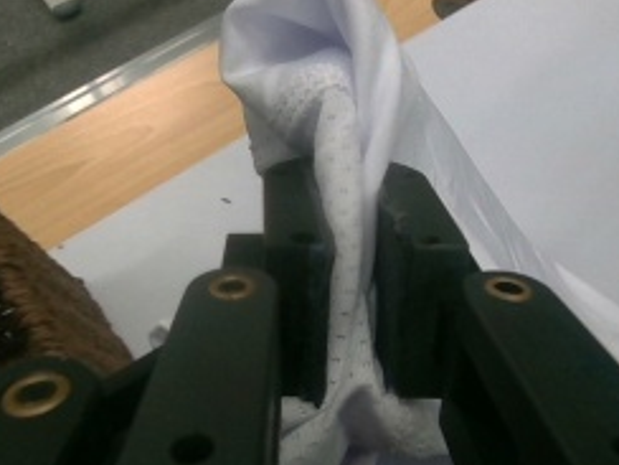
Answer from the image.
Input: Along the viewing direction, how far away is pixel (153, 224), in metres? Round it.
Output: 0.32
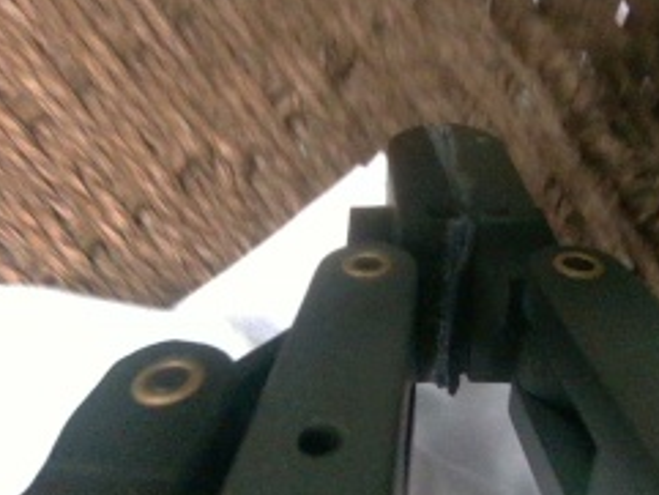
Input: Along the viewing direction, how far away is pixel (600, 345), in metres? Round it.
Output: 0.06
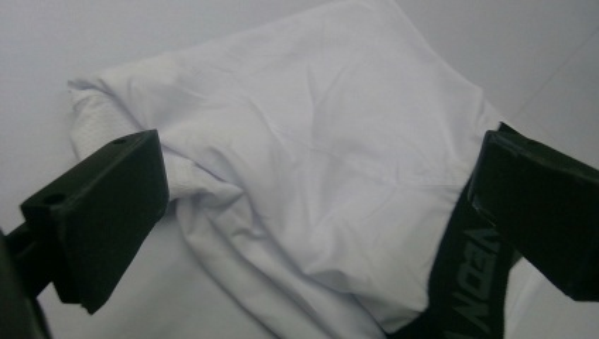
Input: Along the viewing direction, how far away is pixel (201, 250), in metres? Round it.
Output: 0.15
